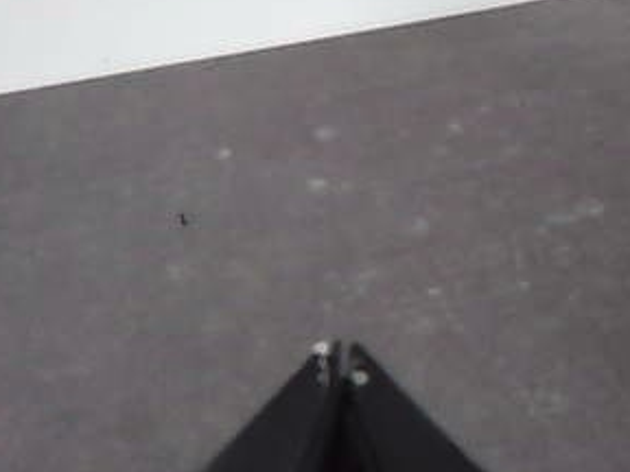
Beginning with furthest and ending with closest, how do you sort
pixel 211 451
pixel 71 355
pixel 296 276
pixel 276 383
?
pixel 296 276 > pixel 71 355 > pixel 276 383 > pixel 211 451

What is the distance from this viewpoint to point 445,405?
1.235 feet

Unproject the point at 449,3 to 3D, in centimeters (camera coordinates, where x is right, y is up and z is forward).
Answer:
(11.0, 19.1, 80.0)

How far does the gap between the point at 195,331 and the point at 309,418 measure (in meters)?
0.340

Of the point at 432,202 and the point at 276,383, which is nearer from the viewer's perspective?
the point at 276,383

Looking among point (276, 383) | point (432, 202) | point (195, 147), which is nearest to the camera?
point (276, 383)

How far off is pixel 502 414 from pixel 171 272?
0.194m

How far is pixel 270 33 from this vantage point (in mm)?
786

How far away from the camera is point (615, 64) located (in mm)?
660

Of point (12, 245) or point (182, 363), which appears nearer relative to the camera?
point (182, 363)

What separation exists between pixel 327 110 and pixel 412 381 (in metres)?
0.303

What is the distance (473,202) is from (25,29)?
16.01 inches

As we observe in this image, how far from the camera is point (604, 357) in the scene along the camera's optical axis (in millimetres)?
389

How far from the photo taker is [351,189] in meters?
0.548

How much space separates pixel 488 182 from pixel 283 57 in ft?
0.918

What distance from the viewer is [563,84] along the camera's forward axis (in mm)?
644

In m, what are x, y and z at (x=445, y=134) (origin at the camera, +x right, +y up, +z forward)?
(0.079, 0.062, 0.598)

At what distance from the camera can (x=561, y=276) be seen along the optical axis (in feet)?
1.457

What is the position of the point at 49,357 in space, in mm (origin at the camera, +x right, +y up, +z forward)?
(-116, -53, 441)

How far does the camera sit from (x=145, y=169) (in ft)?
1.996

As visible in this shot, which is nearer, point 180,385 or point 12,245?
point 180,385

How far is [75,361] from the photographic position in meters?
0.436

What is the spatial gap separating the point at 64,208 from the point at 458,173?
0.742ft
